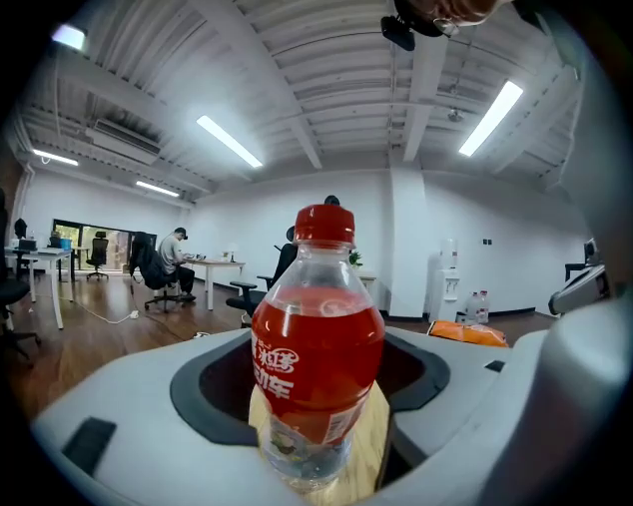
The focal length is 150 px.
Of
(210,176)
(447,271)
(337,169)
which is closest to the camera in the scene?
(447,271)

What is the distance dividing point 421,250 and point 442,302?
0.874 m

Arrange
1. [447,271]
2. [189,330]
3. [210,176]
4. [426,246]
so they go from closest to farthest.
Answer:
[189,330]
[447,271]
[426,246]
[210,176]

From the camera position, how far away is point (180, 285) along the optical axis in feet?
6.874

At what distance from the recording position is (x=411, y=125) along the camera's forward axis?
146.6 centimetres

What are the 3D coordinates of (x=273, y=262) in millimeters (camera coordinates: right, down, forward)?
(-913, 210, 3102)

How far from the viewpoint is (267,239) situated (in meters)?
3.174

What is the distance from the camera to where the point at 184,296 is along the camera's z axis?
6.931 feet

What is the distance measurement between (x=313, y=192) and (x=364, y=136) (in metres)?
1.400

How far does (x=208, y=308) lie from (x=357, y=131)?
3.817 m

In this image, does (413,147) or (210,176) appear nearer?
(413,147)

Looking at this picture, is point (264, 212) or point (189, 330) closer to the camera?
point (189, 330)

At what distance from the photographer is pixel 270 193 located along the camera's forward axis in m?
3.208

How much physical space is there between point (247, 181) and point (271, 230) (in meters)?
1.457

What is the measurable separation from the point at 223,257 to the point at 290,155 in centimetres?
248.6

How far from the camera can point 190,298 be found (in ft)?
7.233

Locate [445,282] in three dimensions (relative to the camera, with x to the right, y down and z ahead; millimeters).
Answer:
(1886, 437, 1783)

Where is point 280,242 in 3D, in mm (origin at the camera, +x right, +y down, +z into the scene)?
(-754, -228, 3072)

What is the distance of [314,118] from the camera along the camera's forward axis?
6.028 feet

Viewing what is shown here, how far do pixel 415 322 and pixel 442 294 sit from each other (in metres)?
0.622

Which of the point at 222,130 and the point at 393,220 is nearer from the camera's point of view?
the point at 222,130

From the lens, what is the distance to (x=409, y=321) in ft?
6.858

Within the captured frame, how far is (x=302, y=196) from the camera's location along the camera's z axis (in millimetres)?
2948
